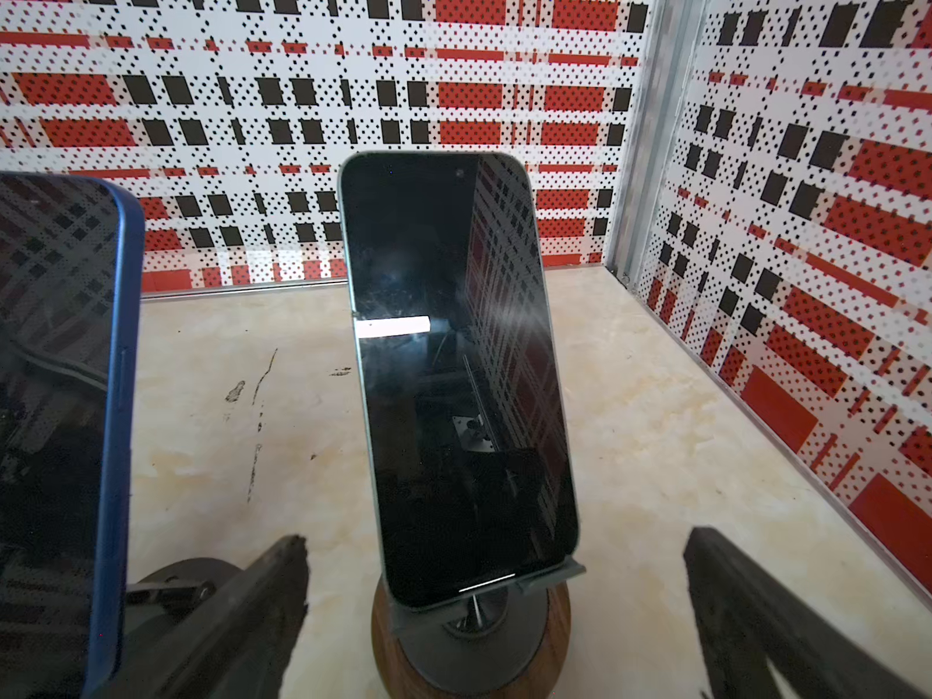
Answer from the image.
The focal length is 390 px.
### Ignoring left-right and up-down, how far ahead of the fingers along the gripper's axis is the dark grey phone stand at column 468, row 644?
3.5 centimetres

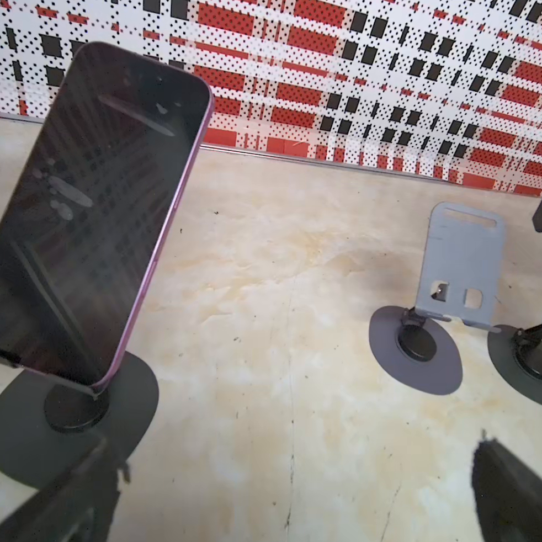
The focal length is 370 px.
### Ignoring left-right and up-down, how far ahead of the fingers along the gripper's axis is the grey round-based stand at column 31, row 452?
7.1 centimetres

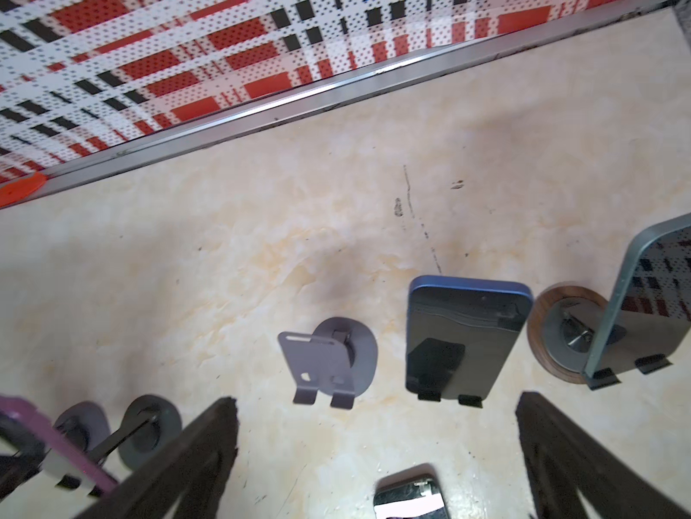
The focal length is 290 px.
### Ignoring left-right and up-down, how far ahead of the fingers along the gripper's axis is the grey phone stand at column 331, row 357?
12.2 centimetres

